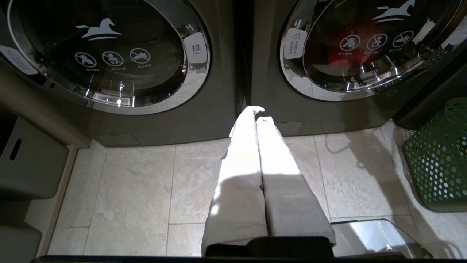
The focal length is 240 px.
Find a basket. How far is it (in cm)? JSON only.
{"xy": [437, 171], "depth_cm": 88.7}
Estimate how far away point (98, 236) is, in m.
1.000
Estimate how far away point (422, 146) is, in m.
0.969
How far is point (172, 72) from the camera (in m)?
0.744
